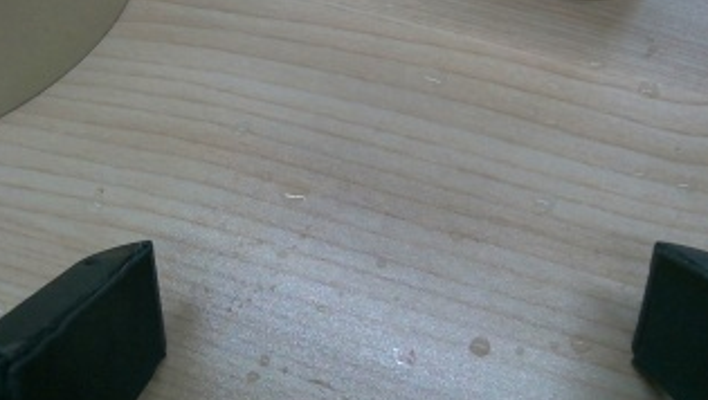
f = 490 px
Input: Tell me the distance from the viewpoint to pixel <666, 284>. Use m. Round it. Tell me briefly.
Output: From the viewpoint of this photo, pixel <666, 284> is 0.08 metres away.
Input: I want to know how far pixel <412, 367> is from the camera. Use m. Round it. Tell me briefly.
Output: Pixel <412, 367> is at a depth of 0.10 metres.
Input: From the camera, how far is pixel <302, 277> in m? Round it. Tell me briefly.
Output: Pixel <302, 277> appears at a camera distance of 0.11 metres.
Input: Quick one: depth of pixel <178, 88> in m? Round it. Tell me briefly.
Output: Relative to the camera, pixel <178, 88> sits at a depth of 0.13 metres.
